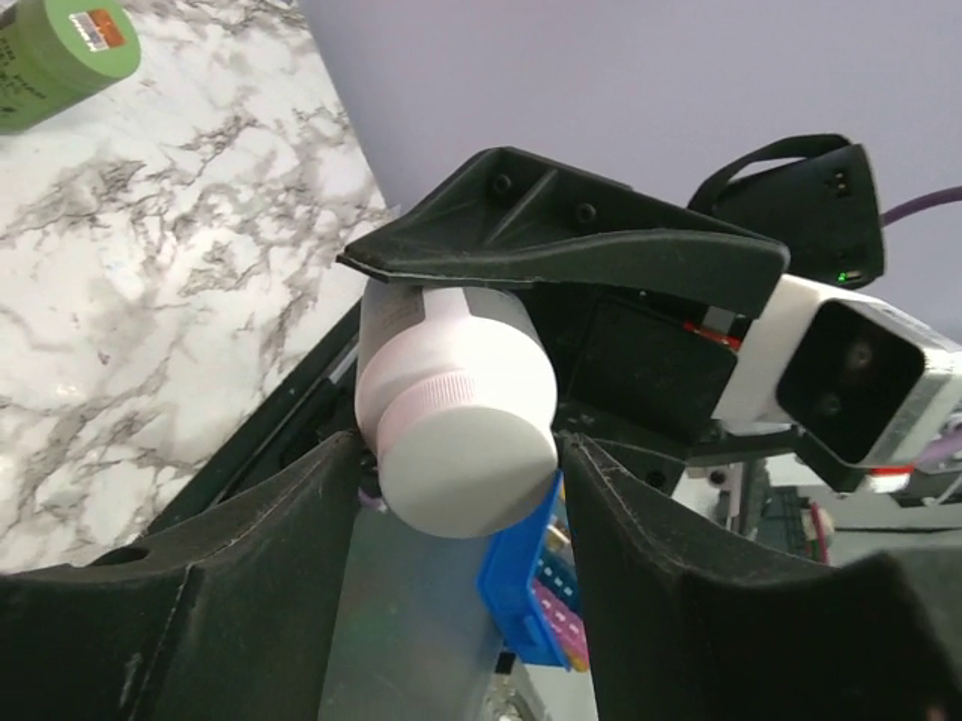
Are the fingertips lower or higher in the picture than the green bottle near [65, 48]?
Lower.
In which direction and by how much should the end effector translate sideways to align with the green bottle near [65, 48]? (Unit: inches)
Left by 8.0 in.
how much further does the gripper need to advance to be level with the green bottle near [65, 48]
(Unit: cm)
22.8 cm.
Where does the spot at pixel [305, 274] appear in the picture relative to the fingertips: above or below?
Above.
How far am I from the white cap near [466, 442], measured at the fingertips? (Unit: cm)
2.9 cm.
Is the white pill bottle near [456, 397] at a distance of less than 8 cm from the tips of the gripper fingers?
Yes.
